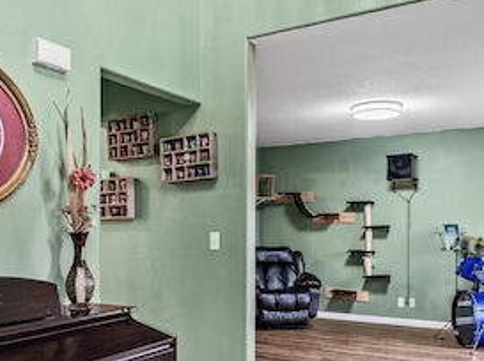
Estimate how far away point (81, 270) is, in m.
2.357
